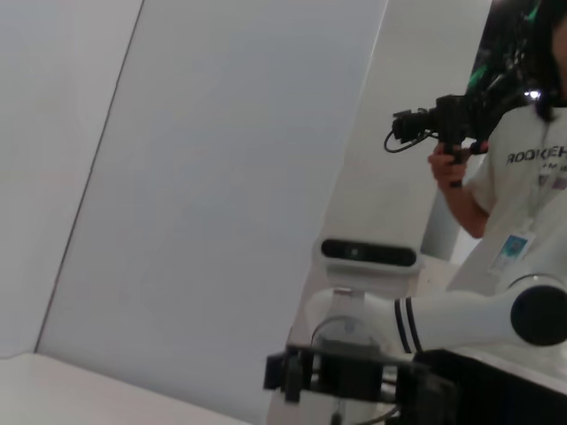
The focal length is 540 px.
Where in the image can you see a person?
(524, 194)

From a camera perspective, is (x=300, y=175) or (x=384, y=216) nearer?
(x=300, y=175)

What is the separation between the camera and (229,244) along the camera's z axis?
0.881 metres

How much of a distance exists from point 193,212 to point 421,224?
132.1 centimetres

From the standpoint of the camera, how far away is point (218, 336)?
0.862m

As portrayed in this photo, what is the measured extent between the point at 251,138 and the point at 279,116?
0.198 ft

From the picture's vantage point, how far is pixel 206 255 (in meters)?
0.881

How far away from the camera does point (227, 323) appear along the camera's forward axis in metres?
0.863

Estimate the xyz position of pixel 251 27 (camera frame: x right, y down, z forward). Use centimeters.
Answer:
(-4.5, -31.9, 91.9)

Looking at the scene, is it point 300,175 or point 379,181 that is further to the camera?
point 379,181

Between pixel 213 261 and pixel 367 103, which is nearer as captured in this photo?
pixel 213 261

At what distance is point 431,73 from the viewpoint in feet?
6.689

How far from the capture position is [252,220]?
0.885 m

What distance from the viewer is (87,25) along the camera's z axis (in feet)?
2.586

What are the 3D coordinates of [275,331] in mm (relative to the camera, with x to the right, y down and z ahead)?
(-5, 185, 856)

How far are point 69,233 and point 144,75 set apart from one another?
0.293 metres

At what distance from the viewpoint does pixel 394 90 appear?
6.718 feet

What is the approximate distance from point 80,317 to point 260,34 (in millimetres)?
556
